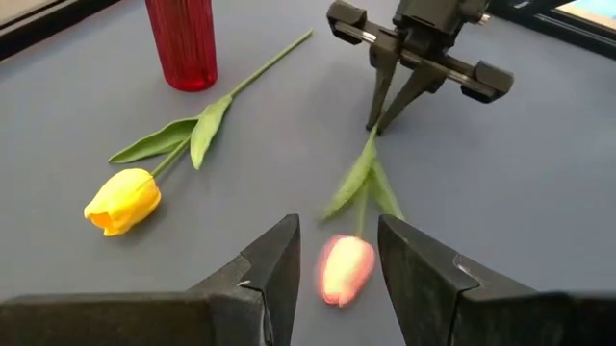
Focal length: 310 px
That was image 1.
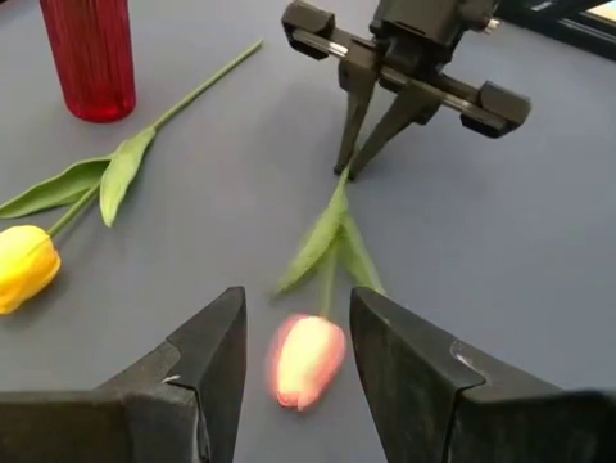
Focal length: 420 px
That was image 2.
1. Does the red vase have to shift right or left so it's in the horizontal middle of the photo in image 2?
right
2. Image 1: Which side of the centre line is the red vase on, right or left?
left
